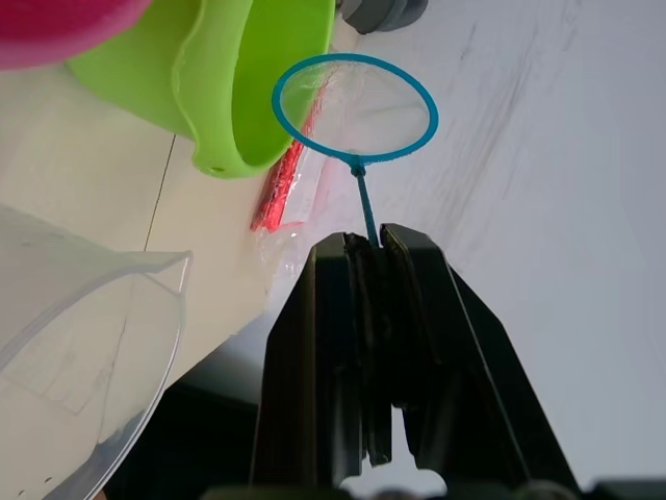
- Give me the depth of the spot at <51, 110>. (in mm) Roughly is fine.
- Estimated at 191 millimeters.
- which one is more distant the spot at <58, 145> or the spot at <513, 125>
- That would be the spot at <513, 125>.
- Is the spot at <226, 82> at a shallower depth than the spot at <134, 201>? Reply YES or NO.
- YES
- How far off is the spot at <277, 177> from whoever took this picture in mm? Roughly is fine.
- Close to 471 millimeters.
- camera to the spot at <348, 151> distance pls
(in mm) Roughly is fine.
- About 178 millimeters.
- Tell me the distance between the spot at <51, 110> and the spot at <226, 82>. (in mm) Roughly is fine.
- roughly 92 millimeters
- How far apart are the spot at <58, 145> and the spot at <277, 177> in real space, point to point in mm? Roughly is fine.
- Roughly 281 millimeters in a straight line.
